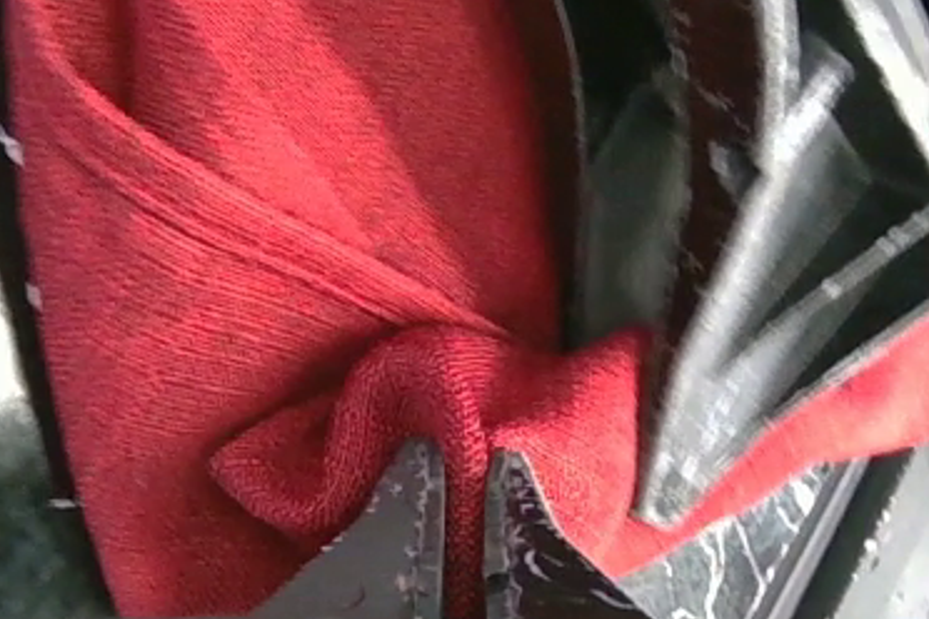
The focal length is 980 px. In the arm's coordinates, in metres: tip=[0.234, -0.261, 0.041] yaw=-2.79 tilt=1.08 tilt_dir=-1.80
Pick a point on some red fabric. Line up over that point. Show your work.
Red fabric: at (288, 210)
Going straight down, the gripper lands at: (344, 449)
Offset right in the image ≈ -0.018 m
Offset up in the image ≈ 0.040 m
Image right, in the arm's axes = (cos(yaw), sin(yaw)) = (cos(-2.79), sin(-2.79)) = (-0.939, -0.344)
Image up, in the arm's axes = (-sin(yaw), cos(yaw)) = (0.344, -0.939)
Move = offset right × image right + offset up × image up = -0.018 × (-0.939, -0.344) + 0.040 × (0.344, -0.939) = (0.031, -0.031) m
Target = tip + move = (0.234, -0.261) + (0.031, -0.031) = (0.265, -0.292) m
Distance to move = √(0.031² + (-0.031)²) = 0.044 m
Lined up before the move (within 0.02 m)? 0.044 ≥ 0.02, so no
